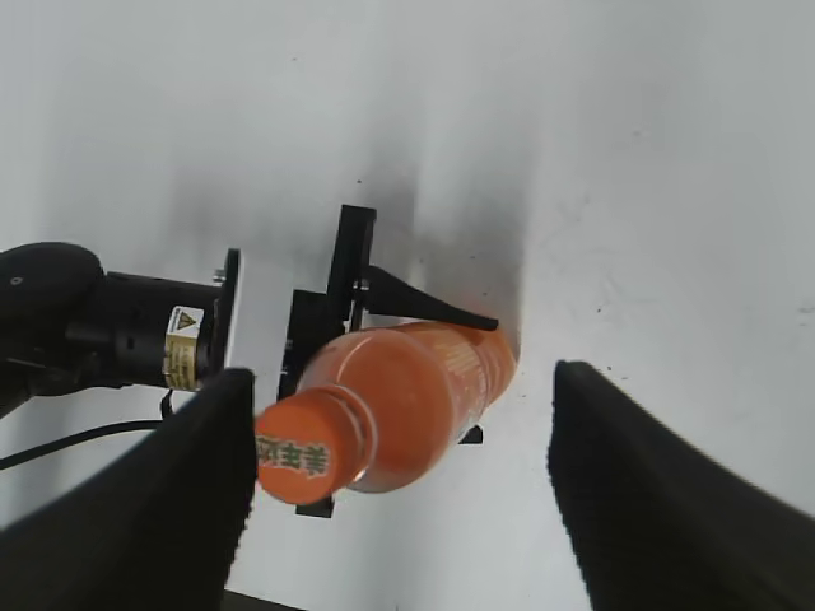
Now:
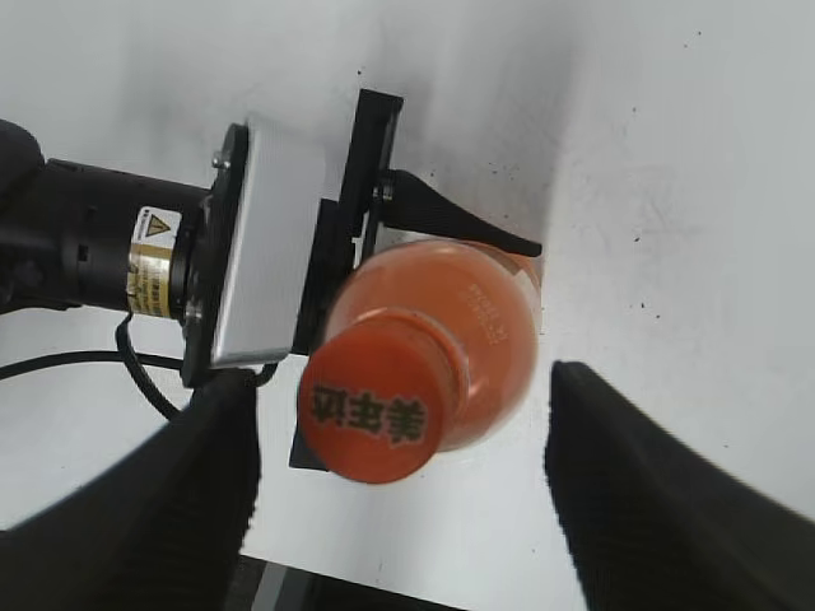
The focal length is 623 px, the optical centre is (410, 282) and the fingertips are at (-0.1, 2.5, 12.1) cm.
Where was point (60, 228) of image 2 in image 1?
[114, 325]
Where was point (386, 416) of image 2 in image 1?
[303, 457]
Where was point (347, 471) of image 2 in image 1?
[278, 493]
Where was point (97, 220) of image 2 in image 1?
[141, 318]
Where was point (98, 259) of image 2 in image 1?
[142, 347]
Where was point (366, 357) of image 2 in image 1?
[289, 415]
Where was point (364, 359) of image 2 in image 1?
[289, 417]
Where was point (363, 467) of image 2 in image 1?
[291, 493]
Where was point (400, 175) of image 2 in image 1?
[374, 270]
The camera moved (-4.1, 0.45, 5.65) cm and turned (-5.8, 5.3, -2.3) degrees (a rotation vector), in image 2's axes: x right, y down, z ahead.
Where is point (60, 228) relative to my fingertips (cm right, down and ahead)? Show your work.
Match in image 1: (114, 325)
Lens distortion: small
Without the rotation = (114, 325) rotated by (5.8, -5.3, 2.3) degrees = (40, 249)
Shift in y = 249 - 228 = 21 px
Pixels from centre = 249 - 282 = -33 px
Depth = (focal length * move down - pixels from centre * move ahead) / shift = (623 * 0.45 - (-33) * 5.65) / 21 = (280.35 - (-186.45)) / 21 = 466.8 / 21 = 22.2 cm
Right of the camera: about -12.3 cm
Down from the camera: about -1.9 cm
Offset = (right, down, depth) - fingertips = (-12.3, -1.9, 22.2) - (-0.1, 2.5, 12.1) = (-12.2, -4.4, 10.1) cm
If I closed now, would that point be between the fingertips? no
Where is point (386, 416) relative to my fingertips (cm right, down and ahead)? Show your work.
Match in image 1: (303, 457)
Lens distortion: small
Without the rotation = (303, 457) rotated by (5.8, -5.3, 2.3) degrees = (240, 388)
Shift in x = 240 - 386 = -146 px
Pixels from centre = 240 - 410 = -170 px
Depth = (focal length * move right - pixels from centre * move ahead) / shift = (623 * (-4.1) - (-170) * 5.65) / (-146) = (-2554.3 - (-960.5)) / (-146) = -1593.8 / (-146) = 10.9 cm
Right of the camera = (x - centre x) * depth / focal length = (386 - 410) * 10.9 / 623 = -0.4 cm
Down from the camera = (y - centre y) * depth / focal length = (416 - 282) * 10.9 / 623 = 2.3 cm
Offset = (right, down, depth) - fingertips = (-0.4, 2.3, 10.9) - (-0.1, 2.5, 12.1) = (-0.3, -0.2, -1.2) cm
If I closed now, would that point be between the fingertips? yes
